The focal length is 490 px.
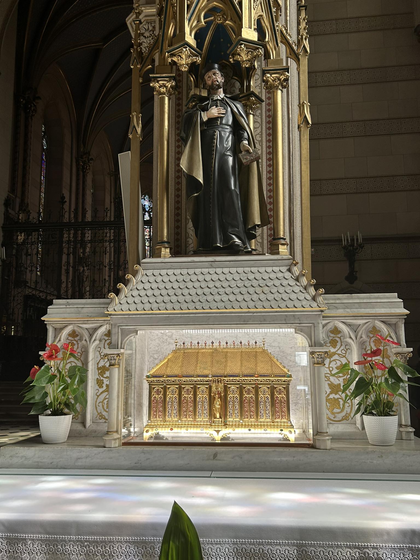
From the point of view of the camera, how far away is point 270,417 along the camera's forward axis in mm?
3805

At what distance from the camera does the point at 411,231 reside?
903 cm

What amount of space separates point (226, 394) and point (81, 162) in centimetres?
1542

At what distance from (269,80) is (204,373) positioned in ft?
9.16

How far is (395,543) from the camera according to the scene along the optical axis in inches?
81.9

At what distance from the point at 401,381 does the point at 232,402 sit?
4.13 ft

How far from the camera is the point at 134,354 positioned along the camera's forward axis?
4.17 metres

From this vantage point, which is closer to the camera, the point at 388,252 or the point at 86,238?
the point at 388,252

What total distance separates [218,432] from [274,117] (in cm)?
292

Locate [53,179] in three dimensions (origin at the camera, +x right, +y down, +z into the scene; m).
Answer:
(-5.12, -3.29, 16.19)

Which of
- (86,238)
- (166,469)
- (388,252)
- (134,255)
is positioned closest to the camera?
(166,469)

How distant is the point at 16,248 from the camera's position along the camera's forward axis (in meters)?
11.9

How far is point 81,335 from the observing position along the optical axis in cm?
413

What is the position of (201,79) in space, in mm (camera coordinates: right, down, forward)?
(-83, -2074, 5098)

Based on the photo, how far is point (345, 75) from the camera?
30.9 ft

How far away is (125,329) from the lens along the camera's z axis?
3641 millimetres

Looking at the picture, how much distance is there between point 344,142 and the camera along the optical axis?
9.34 metres

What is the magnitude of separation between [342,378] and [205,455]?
1284 millimetres

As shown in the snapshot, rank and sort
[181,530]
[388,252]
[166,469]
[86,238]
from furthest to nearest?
[86,238] → [388,252] → [166,469] → [181,530]

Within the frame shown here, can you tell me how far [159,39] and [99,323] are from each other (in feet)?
9.33

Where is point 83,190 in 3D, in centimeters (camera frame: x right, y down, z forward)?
(-453, -322, 1770)

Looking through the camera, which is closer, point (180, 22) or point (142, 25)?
point (180, 22)
